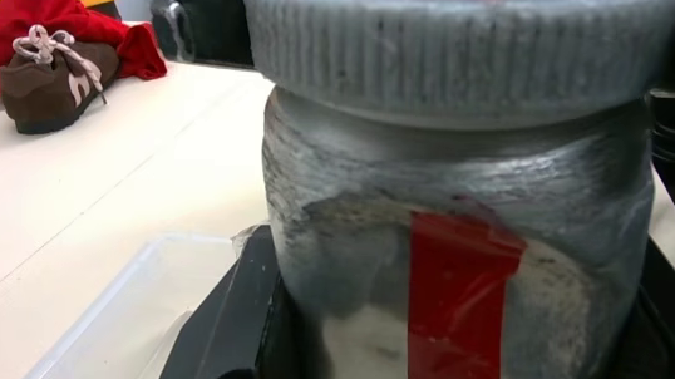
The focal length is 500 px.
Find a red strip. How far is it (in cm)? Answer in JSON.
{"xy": [466, 261], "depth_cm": 5.5}
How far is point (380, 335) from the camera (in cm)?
6.2
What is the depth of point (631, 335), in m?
0.064
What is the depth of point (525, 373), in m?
0.061
